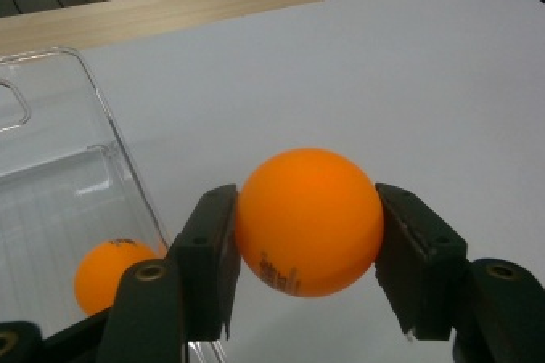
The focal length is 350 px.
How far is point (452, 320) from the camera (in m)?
0.072
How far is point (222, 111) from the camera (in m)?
0.276
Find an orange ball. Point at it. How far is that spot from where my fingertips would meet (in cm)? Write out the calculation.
Where the fingertips would meet: pixel (301, 214), depth ≈ 11.4 cm
Orange ball: pixel (116, 254), depth ≈ 16.0 cm
Ahead = object depth - fingertip depth = 16.0 - 11.4 = 4.6 cm
Right of the fingertips ≈ -8.1 cm
Down from the fingertips ≈ 2.2 cm
Straight-line distance = sqrt(ahead^2 + right^2 + down^2) = sqrt(4.6^2 + (-8.1)^2 + 2.2^2) = 9.6 cm
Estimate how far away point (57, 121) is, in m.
0.249
